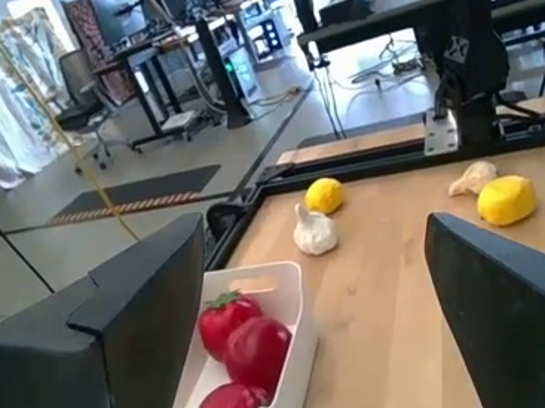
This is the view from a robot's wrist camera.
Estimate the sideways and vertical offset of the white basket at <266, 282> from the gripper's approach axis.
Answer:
left: 1.0 inches; down: 9.7 inches
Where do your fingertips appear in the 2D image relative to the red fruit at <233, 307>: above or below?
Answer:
above
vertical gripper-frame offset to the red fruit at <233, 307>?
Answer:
down: 10.1 inches
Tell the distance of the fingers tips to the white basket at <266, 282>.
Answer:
16.5 inches
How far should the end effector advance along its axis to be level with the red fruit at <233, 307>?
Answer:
12.2 inches
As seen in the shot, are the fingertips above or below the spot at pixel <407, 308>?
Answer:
above
